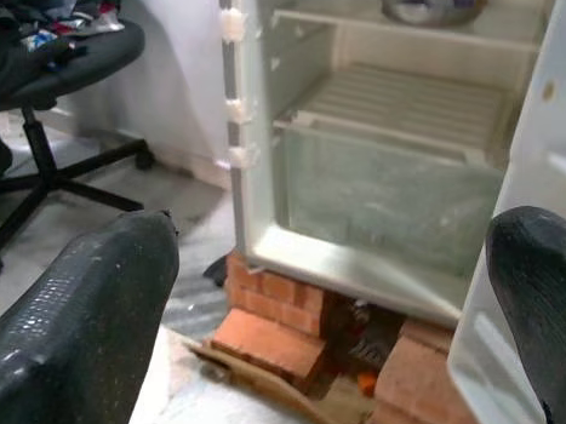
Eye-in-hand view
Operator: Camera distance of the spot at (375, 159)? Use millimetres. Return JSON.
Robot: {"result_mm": 811}
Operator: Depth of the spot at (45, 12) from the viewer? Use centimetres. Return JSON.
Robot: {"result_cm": 111.3}
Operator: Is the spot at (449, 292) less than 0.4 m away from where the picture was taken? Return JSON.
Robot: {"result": false}
